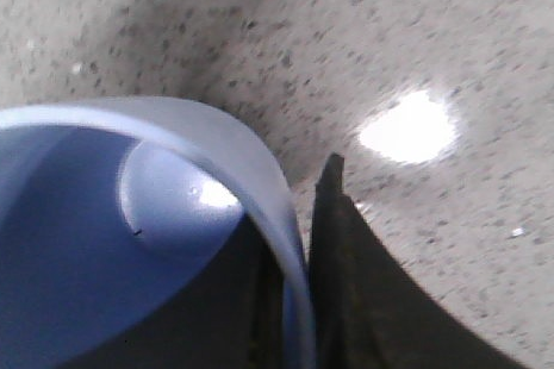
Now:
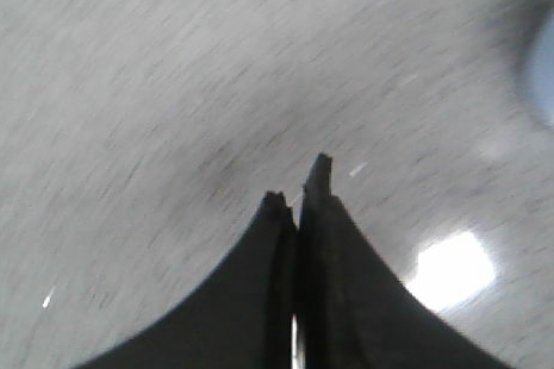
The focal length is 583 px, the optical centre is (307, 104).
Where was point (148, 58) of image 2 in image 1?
out of view
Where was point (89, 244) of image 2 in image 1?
out of view
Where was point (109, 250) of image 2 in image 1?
out of view
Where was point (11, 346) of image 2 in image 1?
out of view
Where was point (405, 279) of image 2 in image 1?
out of view
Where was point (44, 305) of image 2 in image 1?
out of view
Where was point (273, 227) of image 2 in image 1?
on the gripper
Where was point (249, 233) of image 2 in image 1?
on the gripper
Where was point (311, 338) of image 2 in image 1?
on the gripper
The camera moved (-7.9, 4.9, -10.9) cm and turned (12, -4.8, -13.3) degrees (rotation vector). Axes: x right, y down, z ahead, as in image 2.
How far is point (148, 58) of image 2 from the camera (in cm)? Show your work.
Match in image 1: out of view, so can't triangulate
Estimated depth ≈ 32.7 cm
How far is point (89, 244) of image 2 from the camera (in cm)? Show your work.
Match in image 1: out of view, so can't triangulate
Estimated depth ≈ 31.0 cm
